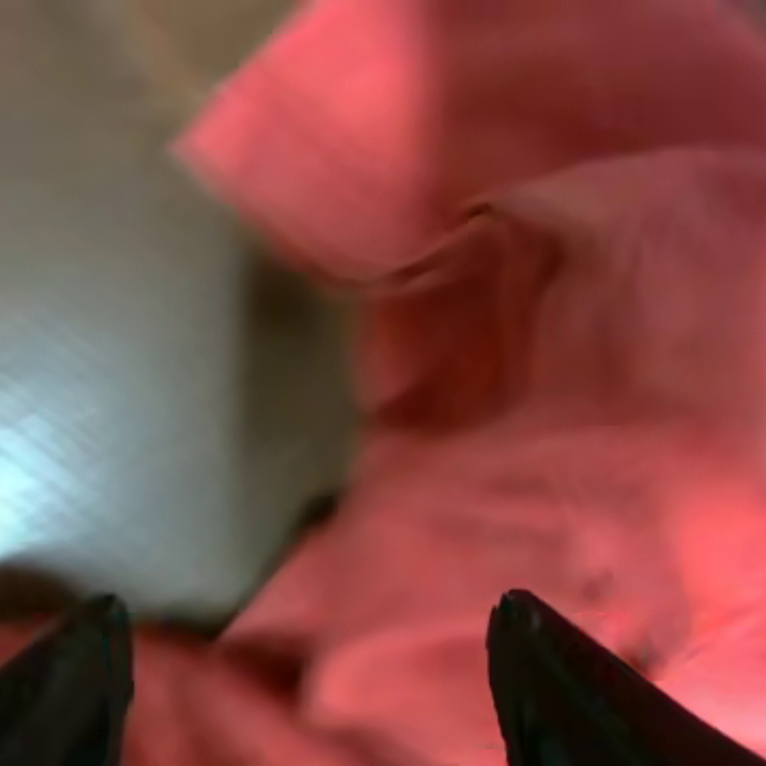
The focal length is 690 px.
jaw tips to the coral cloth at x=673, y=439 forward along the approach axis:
2 in.
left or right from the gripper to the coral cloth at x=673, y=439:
Right.
